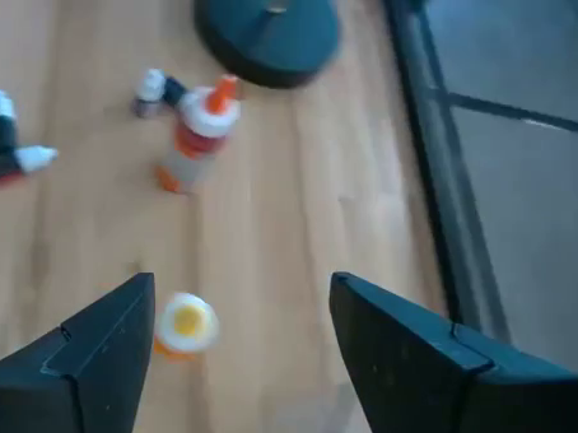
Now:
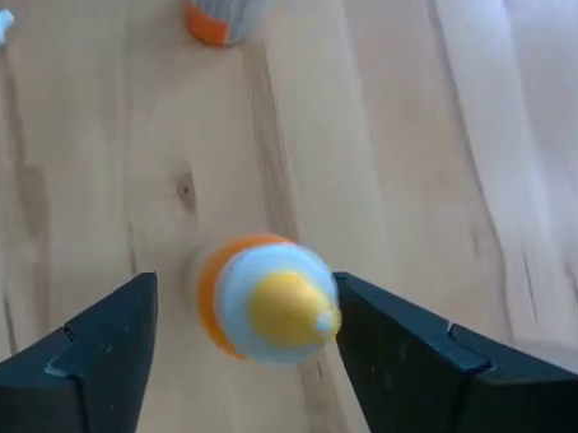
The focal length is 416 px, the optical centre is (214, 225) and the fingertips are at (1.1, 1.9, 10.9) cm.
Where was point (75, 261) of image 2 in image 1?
[59, 305]
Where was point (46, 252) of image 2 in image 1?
[41, 298]
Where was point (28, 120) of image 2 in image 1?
[50, 212]
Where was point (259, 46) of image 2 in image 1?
[196, 197]
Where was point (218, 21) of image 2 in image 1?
[175, 178]
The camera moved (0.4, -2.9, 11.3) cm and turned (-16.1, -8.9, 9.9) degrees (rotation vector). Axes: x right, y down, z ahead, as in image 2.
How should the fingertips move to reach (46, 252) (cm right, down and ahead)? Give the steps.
Match in image 1: (41, 298)
Lens distortion: small
With the camera's turn undone = (41, 298) rotated by (16.1, 8.9, -9.9) degrees = (119, 201)
Shift in x = 119 - 46 = 73 px
Pixels from centre = 119 - 214 = -95 px
Depth = (focal length * move right - pixels from centre * move ahead) / shift = (416 * 0.4 - (-95) * 11.3) / 73 = (166.4 - (-1073.5)) / 73 = 1239.9 / 73 = 17.0 cm
Right of the camera = (x - centre x) * depth / focal length = (46 - 214) * 17.0 / 416 = -6.9 cm
Down from the camera = (y - centre y) * depth / focal length = (252 - 225) * 17.0 / 416 = 1.1 cm
Offset = (right, down, depth) - fingertips = (-6.9, 1.1, 17.0) - (1.1, 1.9, 10.9) = (-8.0, -0.8, 6.1) cm
Between the fingers? no
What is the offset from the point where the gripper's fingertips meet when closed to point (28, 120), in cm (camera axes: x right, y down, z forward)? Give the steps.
Match in image 1: (50, 212)
Lens distortion: small
With the camera's turn undone = (50, 212) rotated by (16.1, 8.9, -9.9) degrees = (106, 118)
Shift in x = 106 - 28 = 78 px
Pixels from centre = 106 - 214 = -108 px
Depth = (focal length * move right - pixels from centre * move ahead) / shift = (416 * 0.4 - (-108) * 11.3) / 78 = (166.4 - (-1220.4)) / 78 = 1386.8 / 78 = 17.8 cm
Right of the camera = (x - centre x) * depth / focal length = (28 - 214) * 17.8 / 416 = -8.0 cm
Down from the camera = (y - centre y) * depth / focal length = (120 - 225) * 17.8 / 416 = -4.5 cm
Offset = (right, down, depth) - fingertips = (-8.0, -4.5, 17.8) - (1.1, 1.9, 10.9) = (-9.1, -6.4, 6.9) cm
Between the fingers? no
